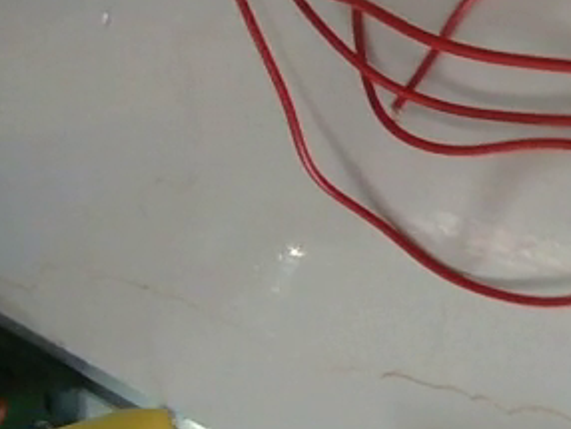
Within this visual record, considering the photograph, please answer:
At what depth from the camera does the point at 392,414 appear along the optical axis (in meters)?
0.280

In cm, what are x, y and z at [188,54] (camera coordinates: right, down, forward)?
(-3.5, -6.0, 29.7)

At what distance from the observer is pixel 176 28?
0.298 m

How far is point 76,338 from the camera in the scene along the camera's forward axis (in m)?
0.393

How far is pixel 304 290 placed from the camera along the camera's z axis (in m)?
0.291

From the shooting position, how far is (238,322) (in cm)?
31.8

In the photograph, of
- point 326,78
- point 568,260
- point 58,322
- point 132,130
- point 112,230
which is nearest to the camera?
point 568,260

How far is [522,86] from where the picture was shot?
217mm

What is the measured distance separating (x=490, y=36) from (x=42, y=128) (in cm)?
22.3

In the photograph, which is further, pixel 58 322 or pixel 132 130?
pixel 58 322

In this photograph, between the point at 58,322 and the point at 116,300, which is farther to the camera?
the point at 58,322

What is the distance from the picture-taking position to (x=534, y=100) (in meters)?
0.216

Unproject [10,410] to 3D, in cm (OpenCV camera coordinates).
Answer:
(-13.7, 9.8, 42.7)

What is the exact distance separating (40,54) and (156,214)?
90mm

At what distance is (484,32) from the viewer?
0.220 meters

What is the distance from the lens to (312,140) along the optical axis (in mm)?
271

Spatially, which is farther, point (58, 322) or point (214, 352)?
point (58, 322)

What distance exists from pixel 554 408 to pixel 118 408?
8.79 inches

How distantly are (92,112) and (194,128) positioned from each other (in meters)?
0.059

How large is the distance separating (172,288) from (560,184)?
0.584ft

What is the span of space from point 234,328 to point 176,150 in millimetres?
74

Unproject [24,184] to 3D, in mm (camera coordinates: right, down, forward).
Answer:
(-120, -15, 387)

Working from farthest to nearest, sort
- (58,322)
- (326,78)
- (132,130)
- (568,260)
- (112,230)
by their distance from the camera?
(58,322) > (112,230) > (132,130) > (326,78) > (568,260)
